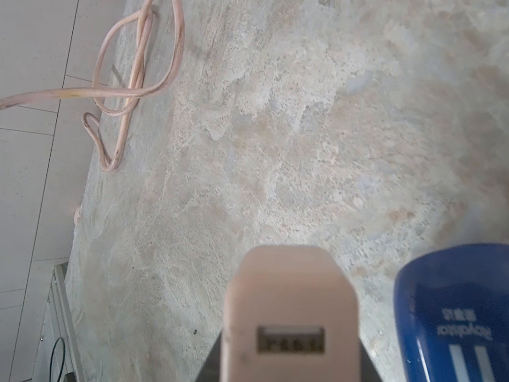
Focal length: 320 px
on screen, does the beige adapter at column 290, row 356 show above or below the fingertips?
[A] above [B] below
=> B
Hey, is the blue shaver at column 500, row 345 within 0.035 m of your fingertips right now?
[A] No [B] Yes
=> A
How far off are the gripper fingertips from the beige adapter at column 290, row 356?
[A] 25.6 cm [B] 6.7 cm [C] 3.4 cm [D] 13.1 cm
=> C
